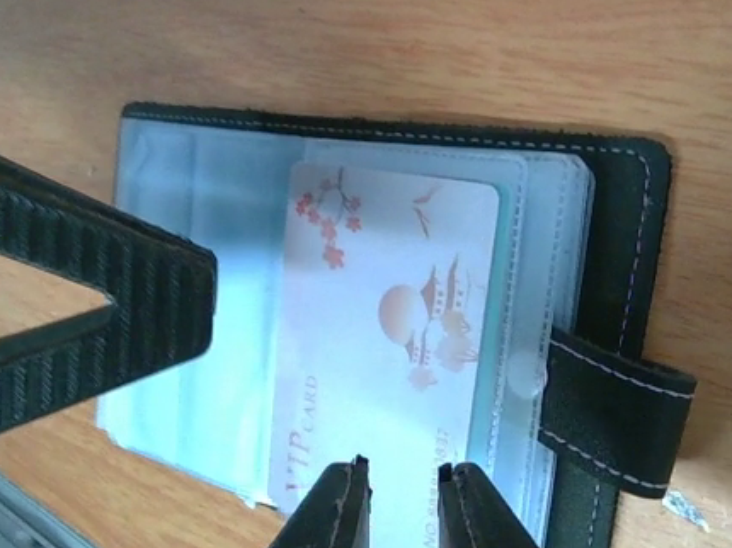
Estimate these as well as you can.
### Please tell me the depth of the point at [450, 176] as seen from the camera. (in centimetres) Format: JSON
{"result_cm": 13.5}

### Please tell me the depth of the point at [559, 458] as seen from the camera. (in centimetres) Format: JSON
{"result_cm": 13.2}

### Please tell me the depth of the point at [494, 492] as seen from the camera. (in centimetres) Format: JSON
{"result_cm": 8.0}

### Please tell me the depth of the point at [89, 441] as seen from the camera. (in centimetres) Format: JSON
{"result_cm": 23.2}

### Please tell me the depth of the point at [358, 118] as seen from the camera. (in centimetres) Format: JSON
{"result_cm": 15.9}

### Please tell me the depth of the point at [654, 198] as seen from the camera. (in centimetres) Format: JSON
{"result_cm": 12.0}

